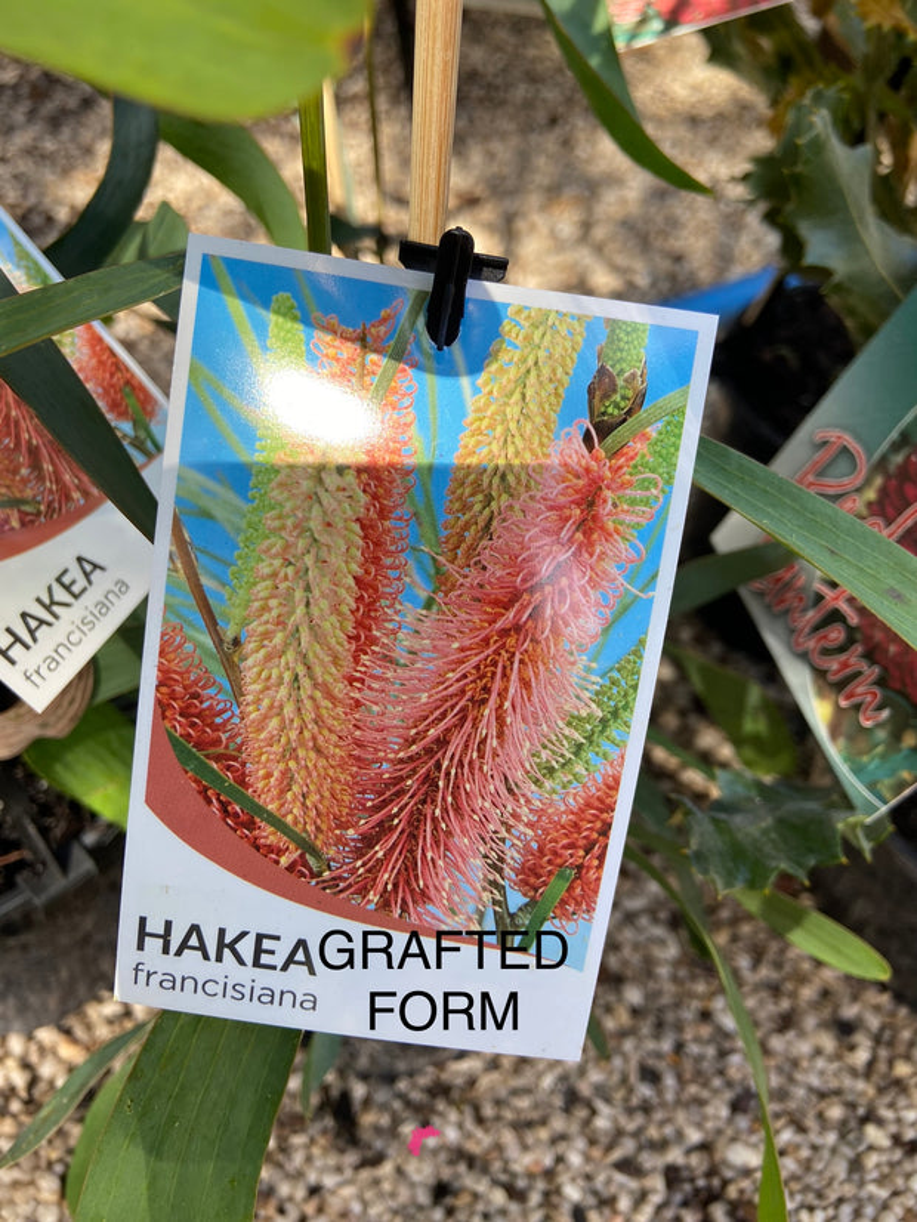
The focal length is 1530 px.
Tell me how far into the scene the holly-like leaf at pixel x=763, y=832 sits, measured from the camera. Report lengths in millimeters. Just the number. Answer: 384
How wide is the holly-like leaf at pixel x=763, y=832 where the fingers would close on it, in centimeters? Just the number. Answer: 2.8
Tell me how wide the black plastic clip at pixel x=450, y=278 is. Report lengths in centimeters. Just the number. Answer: 1.7
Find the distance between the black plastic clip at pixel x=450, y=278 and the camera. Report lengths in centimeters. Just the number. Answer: 26.0
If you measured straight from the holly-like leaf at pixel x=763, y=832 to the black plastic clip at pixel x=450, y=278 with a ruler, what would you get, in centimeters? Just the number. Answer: 18.4
